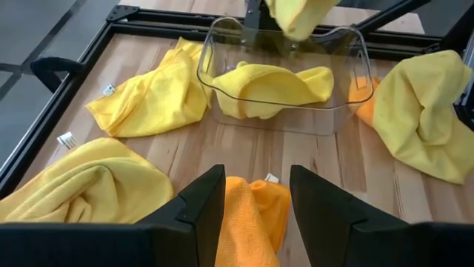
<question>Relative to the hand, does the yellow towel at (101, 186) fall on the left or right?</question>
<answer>left</answer>
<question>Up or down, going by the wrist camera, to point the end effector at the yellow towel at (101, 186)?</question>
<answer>down</answer>
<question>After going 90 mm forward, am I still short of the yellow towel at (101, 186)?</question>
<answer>yes</answer>
